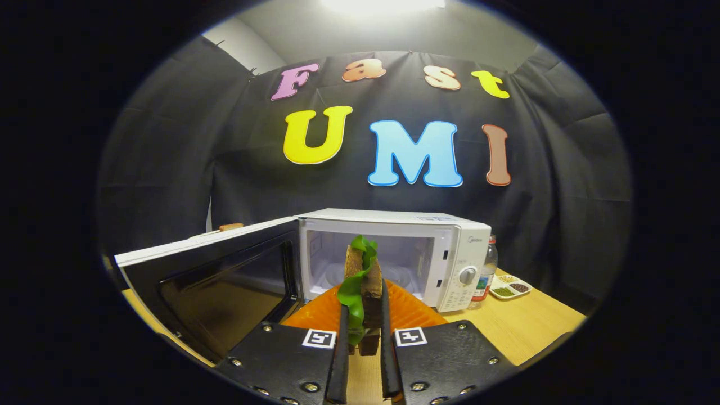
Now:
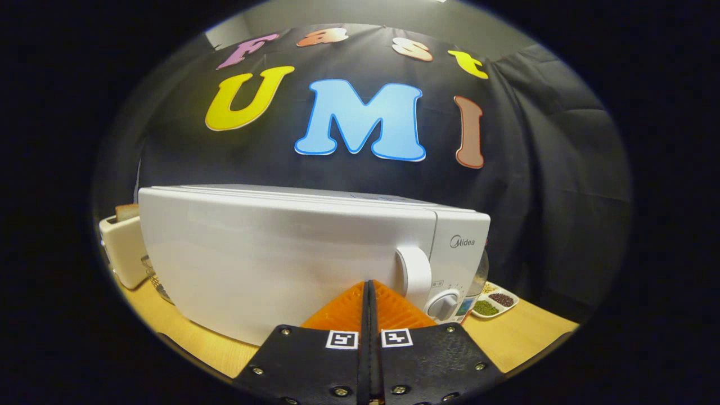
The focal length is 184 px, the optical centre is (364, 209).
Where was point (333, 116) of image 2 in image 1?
[393, 154]
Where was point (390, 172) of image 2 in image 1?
[438, 195]
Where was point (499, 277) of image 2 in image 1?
[526, 274]
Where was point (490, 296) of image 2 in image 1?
[511, 285]
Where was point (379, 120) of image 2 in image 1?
[427, 156]
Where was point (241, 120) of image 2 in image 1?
[320, 156]
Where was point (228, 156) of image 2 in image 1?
[312, 185]
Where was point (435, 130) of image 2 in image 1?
[469, 158]
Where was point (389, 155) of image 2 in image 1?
[436, 183]
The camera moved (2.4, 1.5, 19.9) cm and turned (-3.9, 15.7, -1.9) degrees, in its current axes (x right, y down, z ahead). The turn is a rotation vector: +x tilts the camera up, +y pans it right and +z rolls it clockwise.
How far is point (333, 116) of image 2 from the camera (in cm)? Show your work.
Match in image 1: (393, 154)
Lens distortion: too large to triangulate
Depth ≈ 44.4 cm
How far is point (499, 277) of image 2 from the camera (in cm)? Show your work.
Match in image 1: (526, 274)
Lens distortion: too large to triangulate
Depth ≈ 54.7 cm
